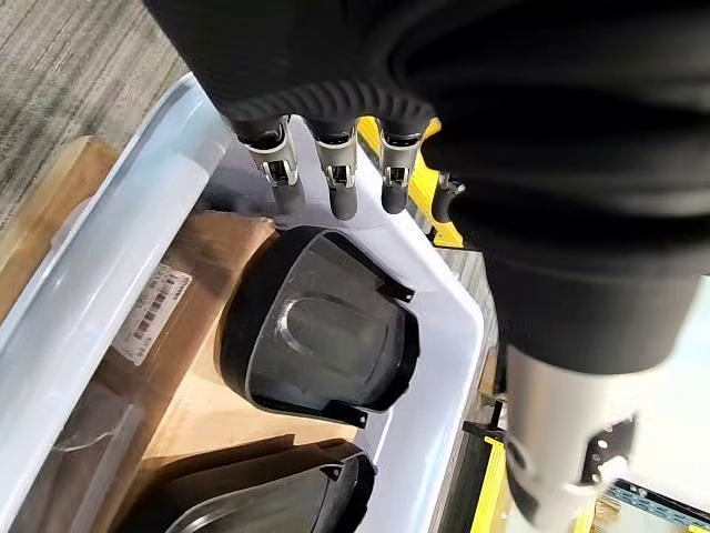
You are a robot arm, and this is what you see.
Of the point at 271,41 and the point at 235,292, the more remote from the camera is the point at 235,292.
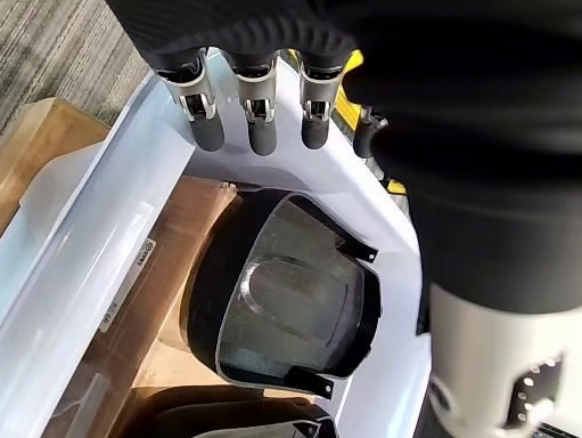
Of the point at 144,175 and the point at 228,196, the more remote from the camera is the point at 228,196.
